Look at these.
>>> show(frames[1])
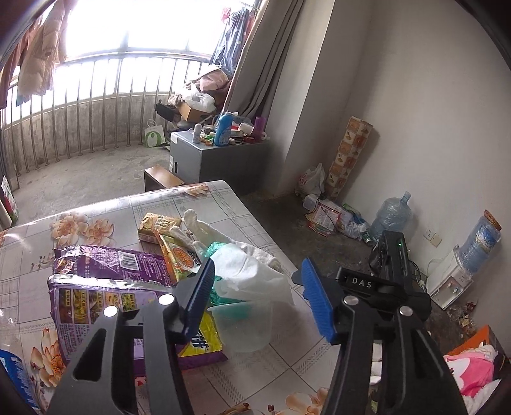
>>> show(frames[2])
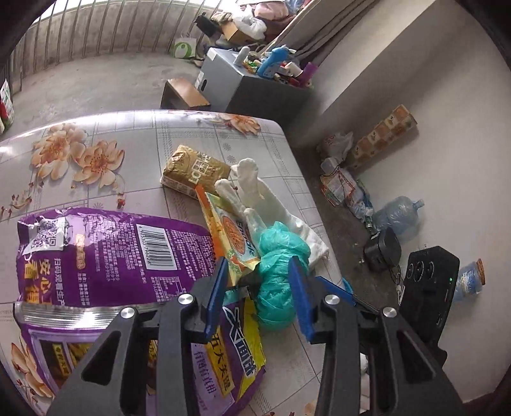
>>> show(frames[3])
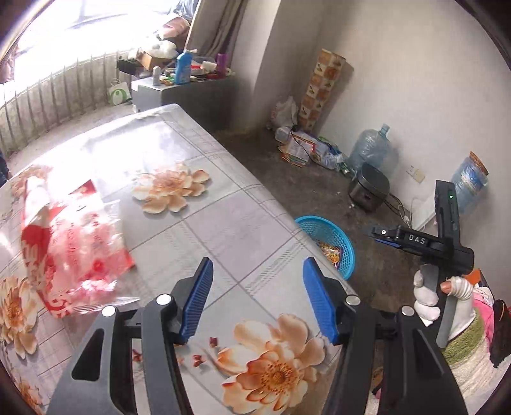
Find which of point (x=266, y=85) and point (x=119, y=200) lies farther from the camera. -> Point (x=266, y=85).
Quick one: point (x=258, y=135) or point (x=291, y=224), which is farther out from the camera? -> Farther: point (x=258, y=135)
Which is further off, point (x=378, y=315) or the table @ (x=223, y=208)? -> It would be the table @ (x=223, y=208).
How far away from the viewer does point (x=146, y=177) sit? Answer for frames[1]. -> I'd estimate 1027 millimeters.
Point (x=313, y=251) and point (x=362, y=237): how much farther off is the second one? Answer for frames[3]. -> My estimate is 706 millimeters.
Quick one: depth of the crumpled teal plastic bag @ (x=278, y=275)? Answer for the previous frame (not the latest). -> Maybe 169 millimeters.
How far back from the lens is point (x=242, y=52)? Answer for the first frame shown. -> Roughly 937 millimeters.
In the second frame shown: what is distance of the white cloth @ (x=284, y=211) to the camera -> 258 millimeters, roughly.
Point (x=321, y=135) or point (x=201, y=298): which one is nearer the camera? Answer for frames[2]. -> I'd say point (x=201, y=298).
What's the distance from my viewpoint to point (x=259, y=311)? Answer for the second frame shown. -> About 168 millimeters.
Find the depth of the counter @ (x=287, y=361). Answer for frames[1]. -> That's 204 millimeters.
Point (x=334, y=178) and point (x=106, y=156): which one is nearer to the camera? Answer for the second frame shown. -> Point (x=106, y=156) is in front.
